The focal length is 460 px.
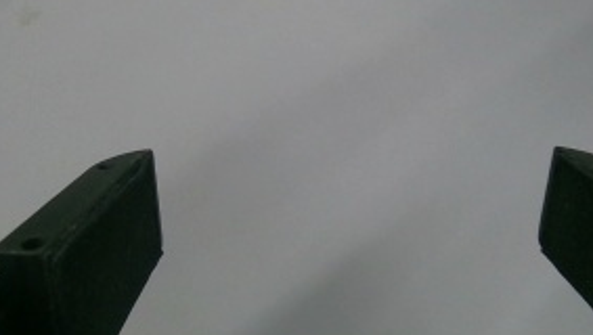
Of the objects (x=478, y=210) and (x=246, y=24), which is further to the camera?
(x=246, y=24)

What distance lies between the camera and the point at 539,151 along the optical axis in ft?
0.54

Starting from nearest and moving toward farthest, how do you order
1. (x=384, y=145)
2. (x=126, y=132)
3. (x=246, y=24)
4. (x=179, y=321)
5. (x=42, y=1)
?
(x=179, y=321), (x=384, y=145), (x=126, y=132), (x=246, y=24), (x=42, y=1)

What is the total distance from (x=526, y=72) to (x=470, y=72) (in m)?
0.02

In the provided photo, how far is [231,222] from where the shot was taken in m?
0.17

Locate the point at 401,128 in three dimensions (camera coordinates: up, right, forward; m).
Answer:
(0.015, 0.041, 0.179)

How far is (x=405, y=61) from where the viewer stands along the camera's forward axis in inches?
7.73

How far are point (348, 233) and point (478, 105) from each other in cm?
7.5

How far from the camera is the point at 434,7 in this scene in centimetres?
21.1

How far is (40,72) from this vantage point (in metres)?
0.23

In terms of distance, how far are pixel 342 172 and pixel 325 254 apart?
3.3 cm

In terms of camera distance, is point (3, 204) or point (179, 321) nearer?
point (179, 321)

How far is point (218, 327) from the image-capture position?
0.490ft

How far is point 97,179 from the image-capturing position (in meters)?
0.09

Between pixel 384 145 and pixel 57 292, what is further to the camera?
pixel 384 145

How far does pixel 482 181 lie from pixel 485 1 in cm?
9.8

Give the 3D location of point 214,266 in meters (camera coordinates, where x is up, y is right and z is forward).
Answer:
(-0.034, -0.028, 0.161)

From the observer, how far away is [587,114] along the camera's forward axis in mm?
169

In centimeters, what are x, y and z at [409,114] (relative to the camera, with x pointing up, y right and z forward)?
(2.2, 4.6, 18.2)

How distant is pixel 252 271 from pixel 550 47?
0.15m

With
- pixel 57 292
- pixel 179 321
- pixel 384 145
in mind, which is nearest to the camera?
pixel 57 292

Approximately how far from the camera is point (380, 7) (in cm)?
21.6

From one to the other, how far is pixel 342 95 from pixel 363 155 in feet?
0.10
